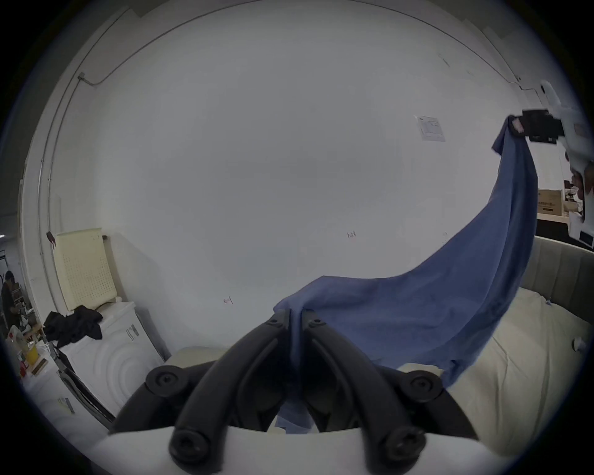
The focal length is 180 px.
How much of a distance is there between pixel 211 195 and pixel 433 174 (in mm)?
1165

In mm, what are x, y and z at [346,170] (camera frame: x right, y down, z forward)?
(217, -303, 729)

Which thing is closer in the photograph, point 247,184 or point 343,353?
point 343,353

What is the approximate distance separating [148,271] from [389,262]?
1.307 meters

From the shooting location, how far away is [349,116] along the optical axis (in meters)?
0.692

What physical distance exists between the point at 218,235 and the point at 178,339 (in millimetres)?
759

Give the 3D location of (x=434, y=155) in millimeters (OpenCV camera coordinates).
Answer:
(788, -474, 730)

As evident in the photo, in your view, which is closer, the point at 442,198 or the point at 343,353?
the point at 343,353

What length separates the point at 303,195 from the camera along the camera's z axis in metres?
0.737

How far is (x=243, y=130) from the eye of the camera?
685 mm

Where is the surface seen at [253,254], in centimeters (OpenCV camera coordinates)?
(-19.7, 7.4, 76.3)

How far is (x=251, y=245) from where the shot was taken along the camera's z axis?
75.7 centimetres

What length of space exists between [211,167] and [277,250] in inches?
19.29

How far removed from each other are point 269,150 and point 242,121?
21.6 cm

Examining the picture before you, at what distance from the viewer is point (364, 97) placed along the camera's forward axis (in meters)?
0.676

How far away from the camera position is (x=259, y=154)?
2.314ft

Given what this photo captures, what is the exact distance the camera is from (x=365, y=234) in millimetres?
769

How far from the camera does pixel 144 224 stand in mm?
722

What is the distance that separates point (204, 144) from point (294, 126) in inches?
17.15

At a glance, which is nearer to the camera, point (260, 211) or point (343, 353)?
point (343, 353)

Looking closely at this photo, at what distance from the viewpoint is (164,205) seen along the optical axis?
28.15 inches
